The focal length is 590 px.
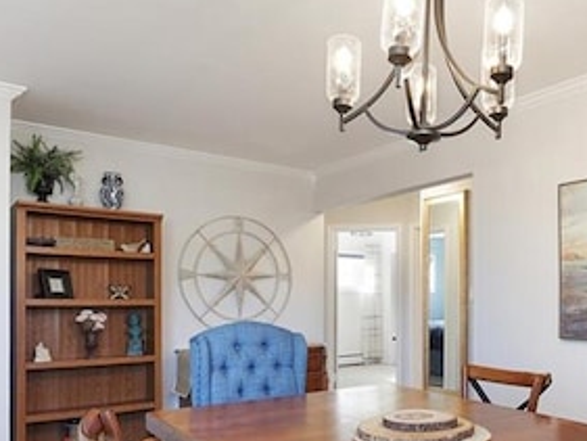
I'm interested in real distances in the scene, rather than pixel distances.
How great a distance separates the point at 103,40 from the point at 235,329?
1513 millimetres

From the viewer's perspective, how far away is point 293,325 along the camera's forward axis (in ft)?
18.2

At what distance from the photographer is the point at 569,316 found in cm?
300

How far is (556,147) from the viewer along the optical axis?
325 cm

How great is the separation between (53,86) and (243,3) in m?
1.65

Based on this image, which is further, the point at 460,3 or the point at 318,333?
the point at 318,333

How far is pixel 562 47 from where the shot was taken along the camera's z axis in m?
2.79

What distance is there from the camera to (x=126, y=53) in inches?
130

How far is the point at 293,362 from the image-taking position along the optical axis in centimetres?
286

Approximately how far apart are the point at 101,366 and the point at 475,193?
3.01 meters

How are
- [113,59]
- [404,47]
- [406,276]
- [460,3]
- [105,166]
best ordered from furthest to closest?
[406,276] > [105,166] > [113,59] > [460,3] > [404,47]

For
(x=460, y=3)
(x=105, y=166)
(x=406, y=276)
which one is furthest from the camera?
(x=406, y=276)

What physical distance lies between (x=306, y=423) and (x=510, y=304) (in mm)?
1995

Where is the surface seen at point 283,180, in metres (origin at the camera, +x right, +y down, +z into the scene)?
(-0.05, -0.34, 5.65)

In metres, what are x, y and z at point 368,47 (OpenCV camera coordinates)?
(0.39, -0.83, 3.00)

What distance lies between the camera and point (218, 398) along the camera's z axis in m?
2.67

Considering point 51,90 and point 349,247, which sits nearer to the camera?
point 51,90

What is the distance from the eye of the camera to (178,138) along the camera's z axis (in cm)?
487

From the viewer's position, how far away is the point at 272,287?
216 inches

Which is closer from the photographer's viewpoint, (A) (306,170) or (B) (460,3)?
(B) (460,3)

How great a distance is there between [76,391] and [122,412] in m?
0.36

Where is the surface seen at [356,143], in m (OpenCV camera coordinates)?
(0.52, -0.59, 4.75)

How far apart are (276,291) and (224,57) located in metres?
2.69
